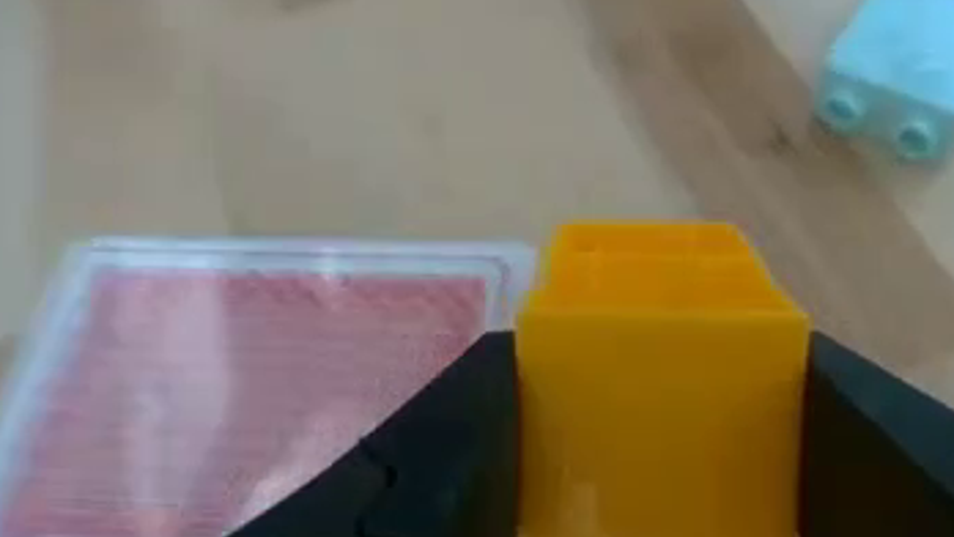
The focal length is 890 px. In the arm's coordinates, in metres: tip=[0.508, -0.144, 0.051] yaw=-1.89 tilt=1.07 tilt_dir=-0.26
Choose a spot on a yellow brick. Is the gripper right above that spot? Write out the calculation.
Yellow brick: at (651, 439)
Where the gripper would land: (661, 376)
Offset right in the picture ≈ -0.002 m
Offset up in the picture ≈ -0.014 m
Picture right, in the arm's axes = (cos(yaw), sin(yaw)) = (cos(-1.89), sin(-1.89)) = (-0.314, -0.949)
Picture up, in the arm's axes = (-sin(yaw), cos(yaw)) = (0.949, -0.314)
Move = offset right × picture right + offset up × picture up = -0.002 × (-0.314, -0.949) + (-0.014) × (0.949, -0.314) = (-0.013, 0.006) m
Target = tip + move = (0.508, -0.144) + (-0.013, 0.006) = (0.495, -0.138) m
Length of the move = √((-0.013)² + 0.006²) = 0.014 m
Lined up (within 0.02 m)? 0.014 < 0.02, so yes
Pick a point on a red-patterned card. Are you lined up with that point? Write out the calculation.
Red-patterned card: at (231, 393)
Where the gripper would land: (661, 376)
Offset right in the picture ≈ -0.072 m
Offset up in the picture ≈ 0.018 m
Picture right, in the arm's axes = (cos(yaw), sin(yaw)) = (cos(-1.89), sin(-1.89)) = (-0.314, -0.949)
Picture up, in the arm's axes = (-sin(yaw), cos(yaw)) = (0.949, -0.314)
Move = offset right × picture right + offset up × picture up = -0.072 × (-0.314, -0.949) + 0.018 × (0.949, -0.314) = (0.040, 0.063) m
Target = tip + move = (0.508, -0.144) + (0.040, 0.063) = (0.548, -0.081) m
Length of the move = √(0.040² + 0.063²) = 0.075 m
Lined up (within 0.02 m)? 0.075 ≥ 0.02, so no
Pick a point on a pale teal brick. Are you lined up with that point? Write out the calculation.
Pale teal brick: at (919, 61)
Where the gripper would land: (661, 376)
Offset right in the picture ≈ 0.060 m
Offset up in the picture ≈ 0.093 m
Picture right, in the arm's axes = (cos(yaw), sin(yaw)) = (cos(-1.89), sin(-1.89)) = (-0.314, -0.949)
Picture up, in the arm's axes = (-sin(yaw), cos(yaw)) = (0.949, -0.314)
Move = offset right × picture right + offset up × picture up = 0.060 × (-0.314, -0.949) + 0.093 × (0.949, -0.314) = (0.069, -0.086) m
Target = tip + move = (0.508, -0.144) + (0.069, -0.086) = (0.577, -0.230) m
Length of the move = √(0.069² + (-0.086)²) = 0.110 m
Lined up (within 0.02 m)? 0.110 ≥ 0.02, so no
